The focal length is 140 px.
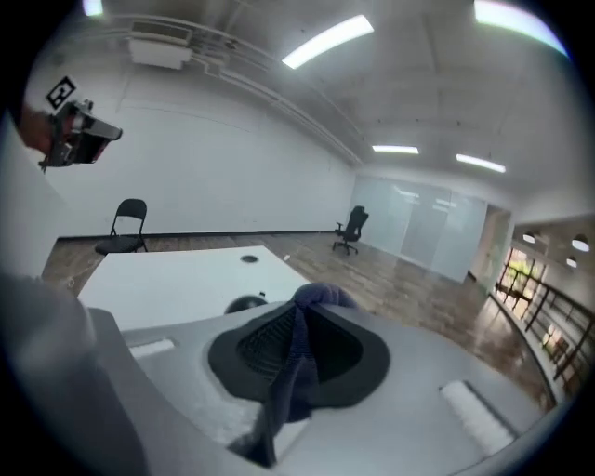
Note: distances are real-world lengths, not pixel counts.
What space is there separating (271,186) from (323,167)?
1.628m

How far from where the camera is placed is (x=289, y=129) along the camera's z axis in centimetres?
262.9

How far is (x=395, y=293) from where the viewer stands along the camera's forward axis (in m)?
1.709

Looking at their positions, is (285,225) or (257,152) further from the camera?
(285,225)

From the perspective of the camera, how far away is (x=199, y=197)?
6.727ft

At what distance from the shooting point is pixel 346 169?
4.215 m

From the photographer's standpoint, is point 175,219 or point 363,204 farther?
point 363,204

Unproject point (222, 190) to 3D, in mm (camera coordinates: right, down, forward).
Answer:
(-1412, -835, 2267)

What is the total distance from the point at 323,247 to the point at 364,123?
3.532m

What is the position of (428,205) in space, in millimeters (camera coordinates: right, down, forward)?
(3414, -820, 2960)

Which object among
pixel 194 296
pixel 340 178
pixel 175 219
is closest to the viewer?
pixel 194 296

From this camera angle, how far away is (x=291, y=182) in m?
3.135

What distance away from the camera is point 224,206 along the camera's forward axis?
2389 millimetres

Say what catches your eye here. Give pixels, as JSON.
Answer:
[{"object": "cloth", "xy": [297, 363]}]

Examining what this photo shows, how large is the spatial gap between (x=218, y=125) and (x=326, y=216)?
3542 mm

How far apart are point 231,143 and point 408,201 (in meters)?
4.495

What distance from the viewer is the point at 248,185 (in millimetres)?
2543

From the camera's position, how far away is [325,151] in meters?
3.455
